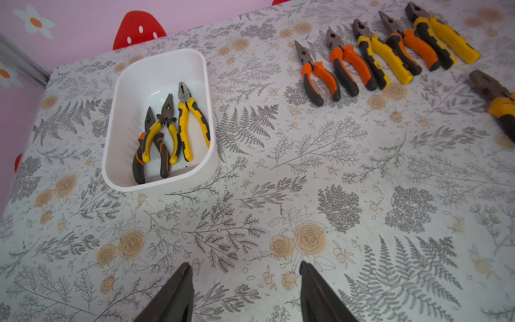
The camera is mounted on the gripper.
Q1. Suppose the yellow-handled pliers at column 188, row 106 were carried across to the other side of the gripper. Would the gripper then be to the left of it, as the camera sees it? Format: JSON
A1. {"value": "yes"}

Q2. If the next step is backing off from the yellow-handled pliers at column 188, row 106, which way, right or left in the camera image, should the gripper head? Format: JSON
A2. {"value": "right"}

